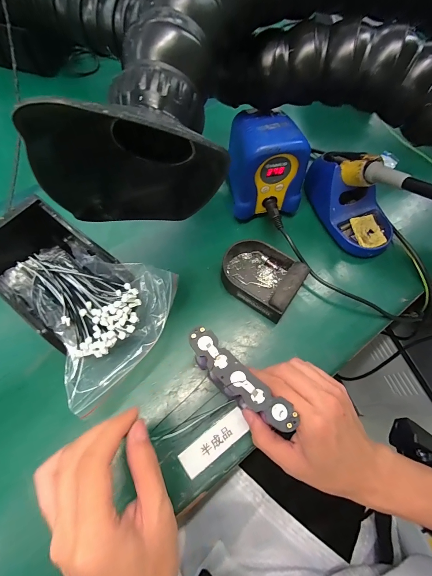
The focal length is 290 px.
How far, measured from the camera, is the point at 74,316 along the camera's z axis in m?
0.30

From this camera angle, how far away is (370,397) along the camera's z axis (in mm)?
952

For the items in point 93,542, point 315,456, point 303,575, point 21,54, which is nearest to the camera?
point 93,542

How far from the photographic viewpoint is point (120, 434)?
0.662ft

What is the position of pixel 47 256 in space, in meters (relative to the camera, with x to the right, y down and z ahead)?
(-0.216, -0.040, 0.365)

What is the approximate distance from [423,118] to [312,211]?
0.522 ft

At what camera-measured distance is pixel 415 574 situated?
0.965 feet

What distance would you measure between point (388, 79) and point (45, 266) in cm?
42.9

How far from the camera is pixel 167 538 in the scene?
0.20m

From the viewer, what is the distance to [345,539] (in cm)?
35.6

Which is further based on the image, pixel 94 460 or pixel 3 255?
pixel 3 255

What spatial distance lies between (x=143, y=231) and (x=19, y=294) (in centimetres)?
17.3

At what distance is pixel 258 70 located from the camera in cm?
30.8

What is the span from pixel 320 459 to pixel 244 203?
303 mm

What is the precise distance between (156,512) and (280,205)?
358 millimetres

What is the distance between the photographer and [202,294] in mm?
369

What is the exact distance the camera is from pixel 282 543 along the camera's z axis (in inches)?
13.62

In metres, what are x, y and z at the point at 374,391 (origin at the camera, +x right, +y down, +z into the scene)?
(0.524, 0.342, 0.943)

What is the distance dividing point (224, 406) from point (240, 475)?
146mm

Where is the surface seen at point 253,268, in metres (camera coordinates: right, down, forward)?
(0.050, -0.026, 0.379)

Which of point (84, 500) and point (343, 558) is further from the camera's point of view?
point (343, 558)

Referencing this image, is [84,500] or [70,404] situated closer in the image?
[84,500]

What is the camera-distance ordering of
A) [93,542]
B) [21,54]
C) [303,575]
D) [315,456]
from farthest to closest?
[21,54] > [303,575] > [315,456] > [93,542]
